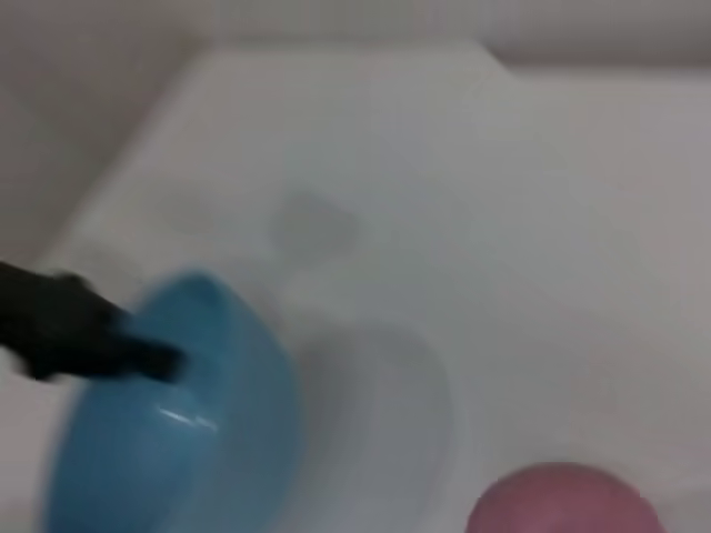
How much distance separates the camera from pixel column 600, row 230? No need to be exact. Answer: 17 in
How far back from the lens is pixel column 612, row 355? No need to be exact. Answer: 15 in
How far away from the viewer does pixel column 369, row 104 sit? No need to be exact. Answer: 24 in
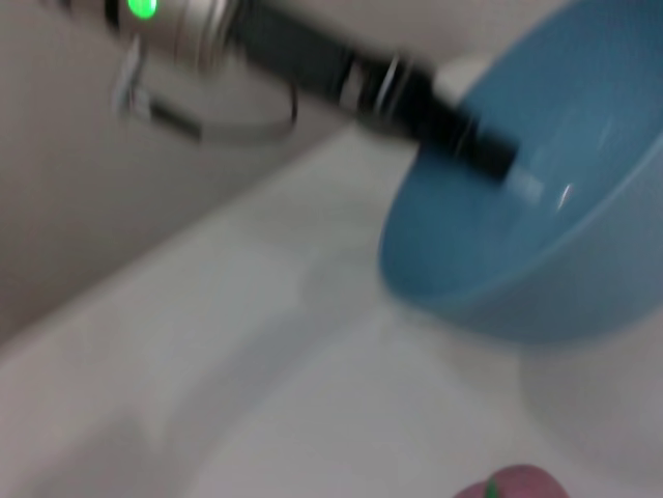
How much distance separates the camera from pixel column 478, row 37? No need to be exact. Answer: 27 in
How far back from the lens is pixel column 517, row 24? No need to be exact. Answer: 24 in
